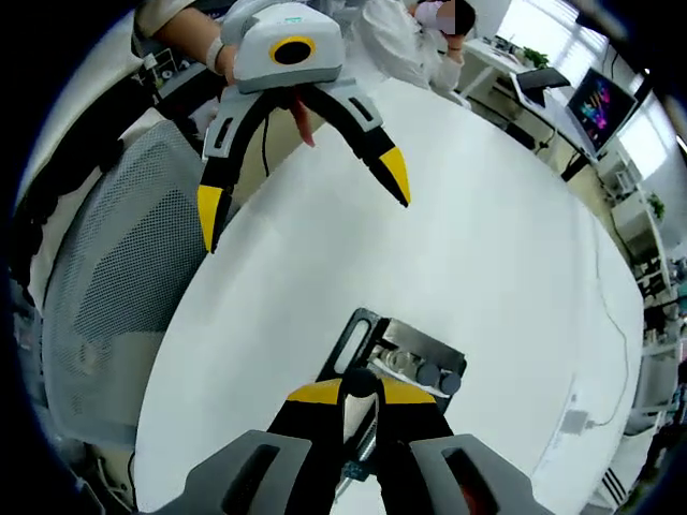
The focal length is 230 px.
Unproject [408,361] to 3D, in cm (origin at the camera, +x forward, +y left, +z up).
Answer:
(16.7, -4.2, -7.0)

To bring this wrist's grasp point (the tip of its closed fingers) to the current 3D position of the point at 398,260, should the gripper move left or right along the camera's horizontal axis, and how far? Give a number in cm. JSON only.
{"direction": "right", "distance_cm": 4.3}

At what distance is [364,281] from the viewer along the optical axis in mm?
235

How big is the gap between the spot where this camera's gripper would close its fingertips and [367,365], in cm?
4.4

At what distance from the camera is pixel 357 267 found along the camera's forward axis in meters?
0.238

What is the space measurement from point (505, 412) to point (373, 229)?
288 millimetres

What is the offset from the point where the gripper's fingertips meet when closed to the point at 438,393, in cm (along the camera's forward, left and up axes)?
(3.8, -6.6, -4.0)

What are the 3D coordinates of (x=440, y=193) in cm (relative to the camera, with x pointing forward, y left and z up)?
(28.1, -11.6, 10.7)

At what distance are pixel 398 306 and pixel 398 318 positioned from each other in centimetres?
1.2

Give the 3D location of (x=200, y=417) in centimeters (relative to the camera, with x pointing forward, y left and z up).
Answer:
(17.0, 17.3, -16.2)

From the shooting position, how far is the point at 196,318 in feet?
0.670

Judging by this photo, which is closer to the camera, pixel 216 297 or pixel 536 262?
pixel 216 297

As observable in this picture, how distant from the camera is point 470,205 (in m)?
0.281

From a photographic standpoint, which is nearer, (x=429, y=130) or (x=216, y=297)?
(x=216, y=297)

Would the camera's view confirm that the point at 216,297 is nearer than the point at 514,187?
Yes

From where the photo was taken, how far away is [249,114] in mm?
124

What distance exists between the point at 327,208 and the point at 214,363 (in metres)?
0.216

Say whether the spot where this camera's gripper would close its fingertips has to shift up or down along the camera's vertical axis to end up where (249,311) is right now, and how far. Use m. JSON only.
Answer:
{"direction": "up", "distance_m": 0.021}

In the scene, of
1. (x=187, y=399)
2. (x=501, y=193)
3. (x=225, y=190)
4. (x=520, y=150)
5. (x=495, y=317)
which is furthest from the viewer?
(x=520, y=150)

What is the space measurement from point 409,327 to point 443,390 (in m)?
0.060

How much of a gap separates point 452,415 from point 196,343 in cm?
29.2

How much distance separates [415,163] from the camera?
0.294 meters

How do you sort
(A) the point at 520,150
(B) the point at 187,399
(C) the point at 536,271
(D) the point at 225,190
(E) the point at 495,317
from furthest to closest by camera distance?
1. (A) the point at 520,150
2. (C) the point at 536,271
3. (E) the point at 495,317
4. (B) the point at 187,399
5. (D) the point at 225,190

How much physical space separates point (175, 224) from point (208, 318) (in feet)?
0.390

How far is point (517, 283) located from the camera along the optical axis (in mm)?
253

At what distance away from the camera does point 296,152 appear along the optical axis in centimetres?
28.2

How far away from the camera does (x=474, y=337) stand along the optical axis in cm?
22.7
